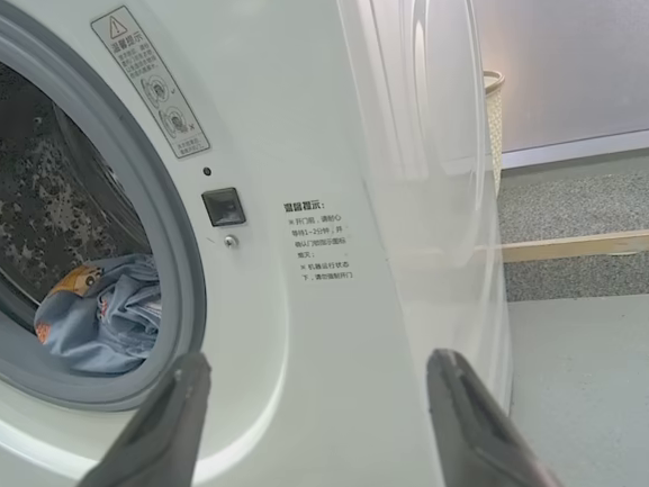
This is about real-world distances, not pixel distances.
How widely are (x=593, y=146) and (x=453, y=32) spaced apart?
0.712 m

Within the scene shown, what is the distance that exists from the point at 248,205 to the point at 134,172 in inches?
2.76

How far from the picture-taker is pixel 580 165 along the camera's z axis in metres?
1.042

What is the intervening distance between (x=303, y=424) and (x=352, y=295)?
11.5 cm

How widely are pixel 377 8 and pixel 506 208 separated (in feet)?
2.548

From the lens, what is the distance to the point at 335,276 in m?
0.291

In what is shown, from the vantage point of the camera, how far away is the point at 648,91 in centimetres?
102.0

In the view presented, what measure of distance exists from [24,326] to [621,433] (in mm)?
674

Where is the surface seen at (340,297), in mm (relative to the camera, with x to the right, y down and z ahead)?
(8, 29, 297)

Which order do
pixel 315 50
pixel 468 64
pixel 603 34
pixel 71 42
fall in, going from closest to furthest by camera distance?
pixel 315 50
pixel 71 42
pixel 468 64
pixel 603 34

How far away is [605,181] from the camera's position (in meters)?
0.979

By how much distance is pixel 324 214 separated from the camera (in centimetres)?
27.4

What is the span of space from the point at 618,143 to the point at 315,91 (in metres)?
0.962

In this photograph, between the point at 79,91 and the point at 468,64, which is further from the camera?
the point at 468,64

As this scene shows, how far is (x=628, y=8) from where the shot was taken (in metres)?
0.966

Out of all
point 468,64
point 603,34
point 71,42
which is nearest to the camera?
point 71,42

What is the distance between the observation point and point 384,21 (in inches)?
11.15

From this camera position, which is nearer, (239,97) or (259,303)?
(239,97)

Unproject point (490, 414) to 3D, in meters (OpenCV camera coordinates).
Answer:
(0.028, 0.028, 0.091)

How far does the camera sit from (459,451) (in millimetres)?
88

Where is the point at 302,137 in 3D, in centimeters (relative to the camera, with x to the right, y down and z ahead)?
(-1.1, -4.8, 26.0)

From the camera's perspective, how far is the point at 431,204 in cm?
36.0

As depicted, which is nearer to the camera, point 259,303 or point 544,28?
point 259,303
